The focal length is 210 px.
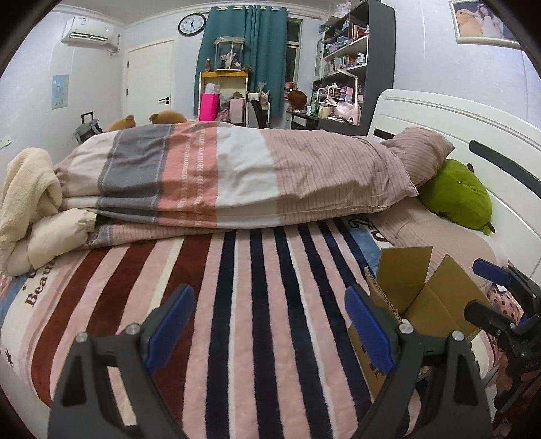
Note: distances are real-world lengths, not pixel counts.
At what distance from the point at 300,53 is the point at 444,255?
9.940ft

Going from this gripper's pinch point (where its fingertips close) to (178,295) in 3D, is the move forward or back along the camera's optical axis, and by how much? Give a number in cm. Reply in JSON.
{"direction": "back", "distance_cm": 3.2}

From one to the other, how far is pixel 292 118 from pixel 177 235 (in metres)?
2.156

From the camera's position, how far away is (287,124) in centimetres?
258.8

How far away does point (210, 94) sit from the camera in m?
2.044

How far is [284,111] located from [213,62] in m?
1.217

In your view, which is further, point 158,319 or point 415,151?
point 415,151

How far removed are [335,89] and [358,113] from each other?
0.724 meters

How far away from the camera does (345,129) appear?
4.347 feet

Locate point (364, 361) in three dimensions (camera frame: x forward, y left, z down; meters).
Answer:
(0.257, -0.153, 0.215)

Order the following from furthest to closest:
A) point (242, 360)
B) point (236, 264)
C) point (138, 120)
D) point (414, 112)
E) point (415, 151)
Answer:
point (138, 120) > point (414, 112) > point (415, 151) > point (236, 264) > point (242, 360)

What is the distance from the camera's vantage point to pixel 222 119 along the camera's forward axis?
7.398ft

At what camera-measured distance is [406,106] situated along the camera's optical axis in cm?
89.0

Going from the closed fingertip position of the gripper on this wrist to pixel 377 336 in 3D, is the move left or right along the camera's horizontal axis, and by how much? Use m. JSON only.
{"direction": "right", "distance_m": 0.045}

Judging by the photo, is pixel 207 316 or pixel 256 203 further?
pixel 256 203

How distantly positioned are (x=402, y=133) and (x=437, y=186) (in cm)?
22.5

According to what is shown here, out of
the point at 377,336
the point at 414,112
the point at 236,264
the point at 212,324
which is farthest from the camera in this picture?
the point at 414,112

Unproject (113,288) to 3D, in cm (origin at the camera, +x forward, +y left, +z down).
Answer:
(33.9, 33.3, 12.9)

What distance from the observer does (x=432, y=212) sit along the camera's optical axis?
1.951 ft

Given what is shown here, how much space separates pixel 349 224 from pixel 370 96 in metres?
1.199

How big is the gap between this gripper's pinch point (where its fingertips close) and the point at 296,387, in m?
0.233

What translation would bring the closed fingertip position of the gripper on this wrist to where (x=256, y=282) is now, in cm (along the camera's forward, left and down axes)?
(29.2, 2.7, 7.7)

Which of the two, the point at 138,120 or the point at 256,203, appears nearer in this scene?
the point at 256,203

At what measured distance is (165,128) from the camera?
1.801ft

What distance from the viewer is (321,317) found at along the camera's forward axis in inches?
13.96

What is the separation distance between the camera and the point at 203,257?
1.547 feet

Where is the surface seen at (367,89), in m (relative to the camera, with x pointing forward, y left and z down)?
(1.143, -0.719, -1.020)
